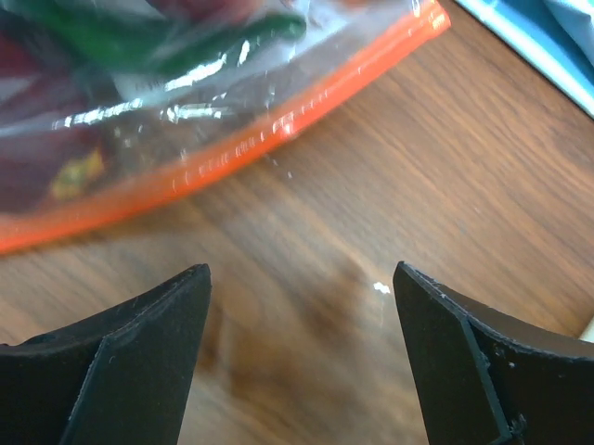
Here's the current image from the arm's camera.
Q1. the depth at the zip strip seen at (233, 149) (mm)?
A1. Roughly 174 mm

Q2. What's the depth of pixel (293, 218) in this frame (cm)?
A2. Roughly 18.2 cm

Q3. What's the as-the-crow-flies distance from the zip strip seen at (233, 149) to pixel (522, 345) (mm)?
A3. Roughly 143 mm

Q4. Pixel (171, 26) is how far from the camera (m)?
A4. Roughly 0.177 m

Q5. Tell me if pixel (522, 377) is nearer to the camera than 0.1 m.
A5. Yes

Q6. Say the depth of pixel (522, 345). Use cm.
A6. Roughly 6.8 cm

